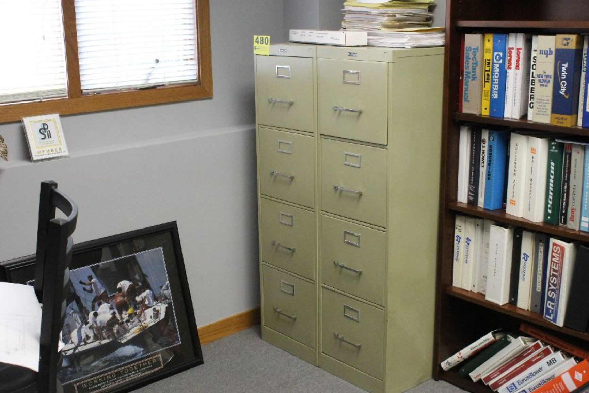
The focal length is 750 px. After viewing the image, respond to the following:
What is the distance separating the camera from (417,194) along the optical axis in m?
2.60

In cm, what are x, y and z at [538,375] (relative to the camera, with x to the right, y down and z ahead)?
(83, 61, 256)

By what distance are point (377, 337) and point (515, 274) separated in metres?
0.53

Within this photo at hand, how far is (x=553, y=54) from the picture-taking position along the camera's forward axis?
2.29 meters

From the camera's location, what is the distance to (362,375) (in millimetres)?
2767

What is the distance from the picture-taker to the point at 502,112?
2472 millimetres

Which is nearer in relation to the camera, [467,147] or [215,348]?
[467,147]

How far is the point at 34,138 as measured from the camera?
8.42 ft

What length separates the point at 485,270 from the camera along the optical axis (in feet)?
8.73

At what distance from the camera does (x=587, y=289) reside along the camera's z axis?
92.2 inches

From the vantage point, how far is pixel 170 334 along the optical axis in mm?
2900

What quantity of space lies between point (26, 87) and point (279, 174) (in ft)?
3.21

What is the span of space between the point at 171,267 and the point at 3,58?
985mm

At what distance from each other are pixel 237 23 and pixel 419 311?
1380 millimetres

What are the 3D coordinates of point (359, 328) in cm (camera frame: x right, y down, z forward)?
(24, 48, 274)

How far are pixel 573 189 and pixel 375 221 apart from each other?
0.65m

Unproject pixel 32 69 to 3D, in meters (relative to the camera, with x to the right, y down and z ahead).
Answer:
(-0.92, -0.45, 2.62)

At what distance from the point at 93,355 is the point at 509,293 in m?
1.50

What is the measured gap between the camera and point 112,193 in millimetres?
2783

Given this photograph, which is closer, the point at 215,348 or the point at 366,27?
the point at 366,27
